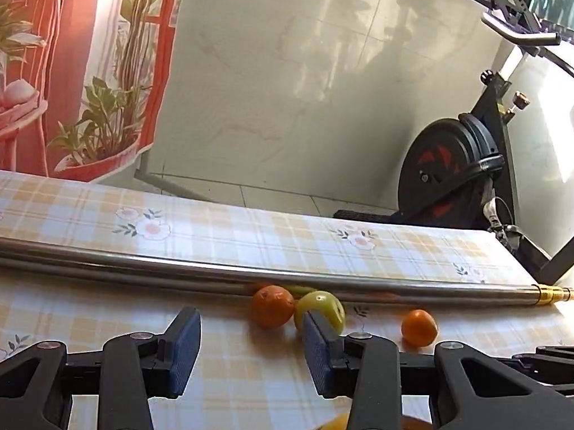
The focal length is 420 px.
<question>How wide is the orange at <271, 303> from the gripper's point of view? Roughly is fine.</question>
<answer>0.04 m.</answer>
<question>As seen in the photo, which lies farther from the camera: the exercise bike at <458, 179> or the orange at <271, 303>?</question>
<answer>The exercise bike.</answer>
